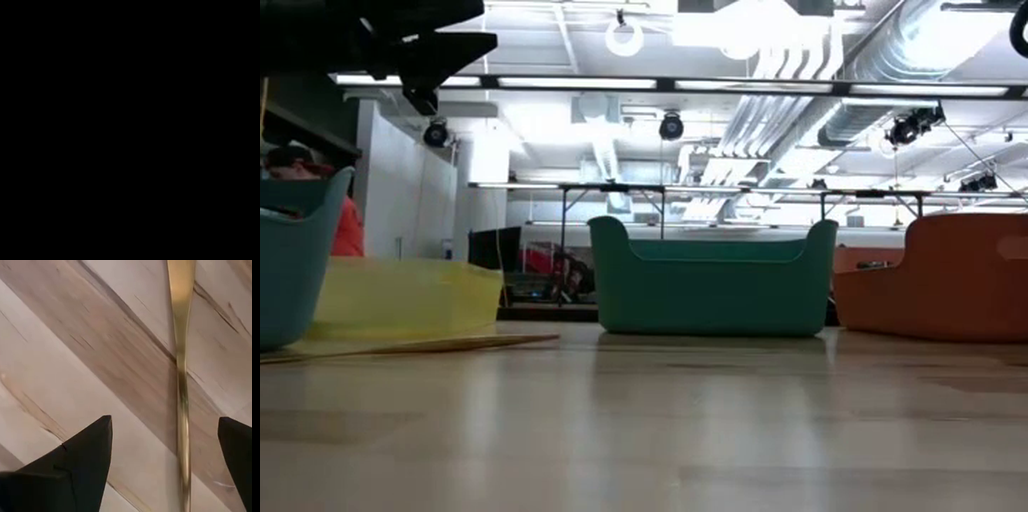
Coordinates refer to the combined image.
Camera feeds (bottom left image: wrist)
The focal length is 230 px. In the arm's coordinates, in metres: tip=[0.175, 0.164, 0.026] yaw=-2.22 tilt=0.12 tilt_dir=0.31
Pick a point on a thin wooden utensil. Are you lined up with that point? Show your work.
Thin wooden utensil: pixel (182, 365)
Where the gripper would land: (172, 398)
Gap right in the image ~ 0.005 m
Gap up in the image ~ 0.021 m
Image right, in the arm's axes = (cos(yaw), sin(yaw)) = (cos(-2.22), sin(-2.22)) = (-0.605, -0.797)
Image up, in the arm's axes = (-sin(yaw), cos(yaw)) = (0.797, -0.605)
Move = gap right * image right + gap up * image up = 0.005 * (-0.605, -0.797) + 0.021 * (0.797, -0.605) = (0.014, -0.017) m
New position = tip + move = (0.175, 0.164) + (0.014, -0.017) = (0.189, 0.147) m
Length of the move = sqrt(0.014**2 + (-0.017)**2) = 0.022 m
Lined up (within 0.02 m)? 0.022 >= 0.02, so no
